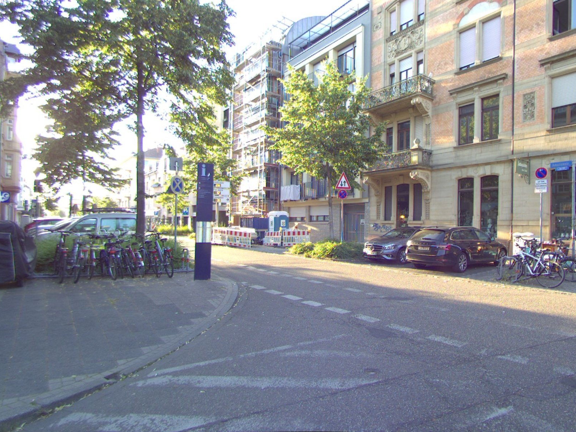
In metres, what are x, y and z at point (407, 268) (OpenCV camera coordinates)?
(4.05, 1.71, 11.70)

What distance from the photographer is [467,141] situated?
1717cm

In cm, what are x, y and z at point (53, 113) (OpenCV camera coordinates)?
(-752, -315, 1197)

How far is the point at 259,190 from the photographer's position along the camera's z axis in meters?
32.6

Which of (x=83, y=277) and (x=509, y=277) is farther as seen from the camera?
(x=509, y=277)

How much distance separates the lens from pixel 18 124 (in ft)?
131

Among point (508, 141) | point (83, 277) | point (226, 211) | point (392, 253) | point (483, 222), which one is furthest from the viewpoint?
point (226, 211)

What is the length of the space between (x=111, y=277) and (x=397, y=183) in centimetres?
1992

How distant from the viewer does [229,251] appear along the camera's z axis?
1656 cm

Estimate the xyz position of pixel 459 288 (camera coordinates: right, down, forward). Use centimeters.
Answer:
(408, 165, 816)

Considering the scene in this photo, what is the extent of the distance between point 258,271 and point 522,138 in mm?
13048

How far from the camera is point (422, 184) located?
1913 cm

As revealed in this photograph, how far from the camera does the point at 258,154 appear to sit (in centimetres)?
3127

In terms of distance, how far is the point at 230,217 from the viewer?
1582 inches

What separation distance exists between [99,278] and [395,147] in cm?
1774

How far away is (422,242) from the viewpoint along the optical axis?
37.9 feet

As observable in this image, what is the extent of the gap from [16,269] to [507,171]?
58.3 feet

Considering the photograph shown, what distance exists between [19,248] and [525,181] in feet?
57.6

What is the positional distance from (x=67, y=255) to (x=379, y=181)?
57.7 ft

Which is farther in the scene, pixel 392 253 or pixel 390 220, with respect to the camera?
pixel 390 220

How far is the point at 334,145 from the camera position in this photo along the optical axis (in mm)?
17523

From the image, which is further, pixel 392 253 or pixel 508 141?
pixel 508 141

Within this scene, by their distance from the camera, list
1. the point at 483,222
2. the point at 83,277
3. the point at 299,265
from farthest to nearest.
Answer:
the point at 483,222
the point at 299,265
the point at 83,277
